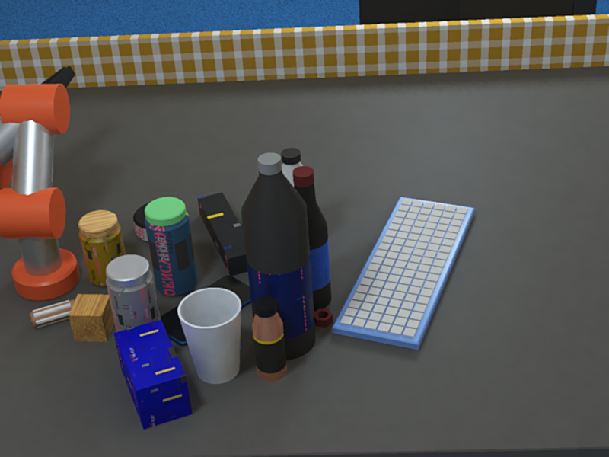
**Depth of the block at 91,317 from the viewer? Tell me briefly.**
Depth: 1.55 meters.

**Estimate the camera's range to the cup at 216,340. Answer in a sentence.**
Its depth is about 1.43 meters.

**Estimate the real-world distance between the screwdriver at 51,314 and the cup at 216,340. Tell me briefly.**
Roughly 0.32 meters in a straight line.

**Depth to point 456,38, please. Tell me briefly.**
About 2.17 meters from the camera.

